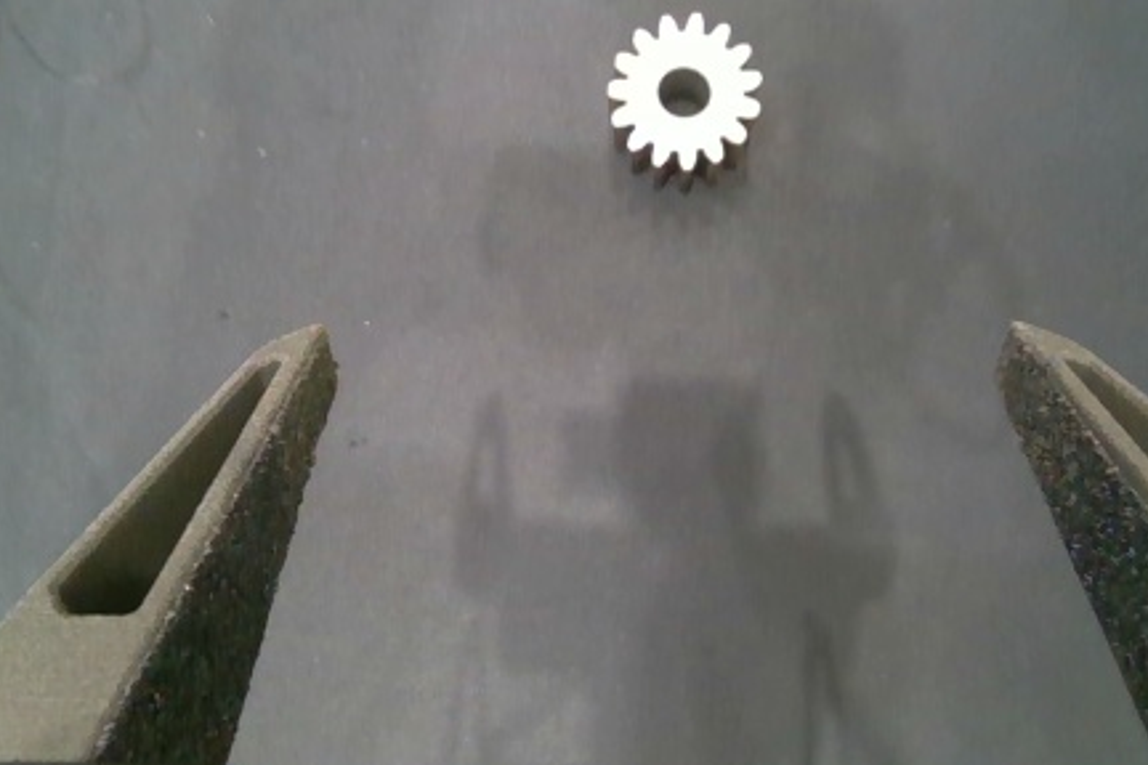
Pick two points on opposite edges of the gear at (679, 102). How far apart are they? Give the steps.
Actual size ≈ 4.0 cm
Edges: (654, 167), (709, 29)
Size in the image = √((709 − 654)² + (167 − 29)²) = 149 px
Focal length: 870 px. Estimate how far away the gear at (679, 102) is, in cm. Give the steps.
Distance = focal length × actual size ÷ size in the image = 870 × 4.0 ÷ 149 = 23.4 cm
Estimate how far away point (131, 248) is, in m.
0.271
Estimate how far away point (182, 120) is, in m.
0.269
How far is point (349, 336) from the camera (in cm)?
26.7
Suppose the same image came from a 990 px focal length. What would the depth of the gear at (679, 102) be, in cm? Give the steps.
Distance = focal length × actual size ÷ size in the image = 990 × 4.0 ÷ 149 = 26.6 cm
